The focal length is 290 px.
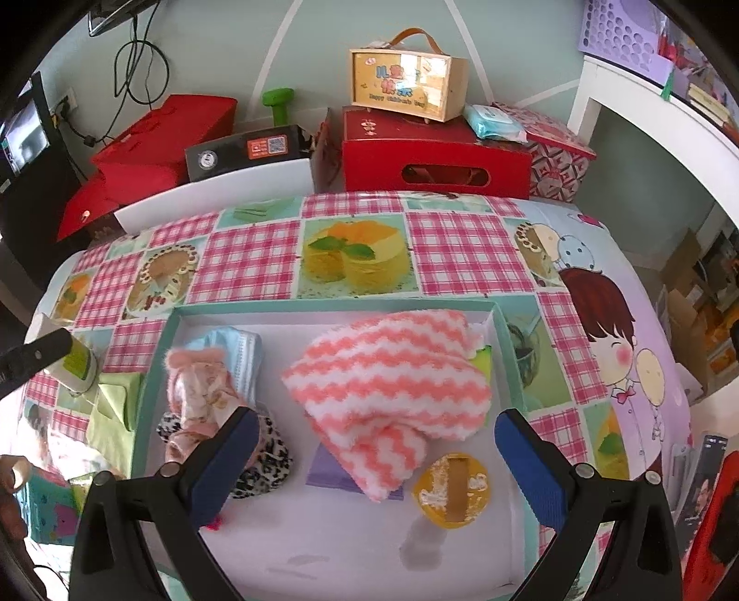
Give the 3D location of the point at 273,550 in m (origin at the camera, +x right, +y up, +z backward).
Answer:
(-0.070, -0.155, -0.141)

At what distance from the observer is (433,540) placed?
0.484 feet

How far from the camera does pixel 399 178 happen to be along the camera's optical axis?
0.396 m

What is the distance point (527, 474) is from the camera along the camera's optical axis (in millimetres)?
74

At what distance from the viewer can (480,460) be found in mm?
176

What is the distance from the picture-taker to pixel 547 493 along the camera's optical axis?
0.199 ft

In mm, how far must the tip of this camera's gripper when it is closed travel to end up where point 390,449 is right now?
38

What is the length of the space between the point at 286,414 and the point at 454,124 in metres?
0.535

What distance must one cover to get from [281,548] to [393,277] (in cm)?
24.7

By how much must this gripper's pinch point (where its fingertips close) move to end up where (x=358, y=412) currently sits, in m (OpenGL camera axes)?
(-0.009, -0.007, -0.008)

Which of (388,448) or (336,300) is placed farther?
(336,300)

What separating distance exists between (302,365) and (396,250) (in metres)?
0.167

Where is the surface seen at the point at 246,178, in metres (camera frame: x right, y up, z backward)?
(-0.185, 0.214, -0.343)

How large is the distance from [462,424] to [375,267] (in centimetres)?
17.3

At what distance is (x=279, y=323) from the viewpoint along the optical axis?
0.233 meters

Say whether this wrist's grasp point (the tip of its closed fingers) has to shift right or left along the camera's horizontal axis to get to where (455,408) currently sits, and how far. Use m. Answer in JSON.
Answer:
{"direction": "right", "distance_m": 0.043}

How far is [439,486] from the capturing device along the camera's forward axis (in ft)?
0.506

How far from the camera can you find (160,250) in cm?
29.6

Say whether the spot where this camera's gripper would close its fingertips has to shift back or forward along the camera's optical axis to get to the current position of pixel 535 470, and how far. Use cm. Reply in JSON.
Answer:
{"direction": "back", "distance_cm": 6.0}

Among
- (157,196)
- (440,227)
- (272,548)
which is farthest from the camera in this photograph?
(157,196)

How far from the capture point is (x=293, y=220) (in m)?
0.309

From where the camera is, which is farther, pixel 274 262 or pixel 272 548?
pixel 274 262

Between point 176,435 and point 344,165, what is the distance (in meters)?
0.400

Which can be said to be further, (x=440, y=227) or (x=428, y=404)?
(x=440, y=227)

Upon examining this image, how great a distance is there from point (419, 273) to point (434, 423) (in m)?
0.160

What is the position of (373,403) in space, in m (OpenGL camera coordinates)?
(-0.001, -0.039, -0.138)

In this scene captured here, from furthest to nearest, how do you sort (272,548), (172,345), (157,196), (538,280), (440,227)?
(157,196), (440,227), (538,280), (172,345), (272,548)
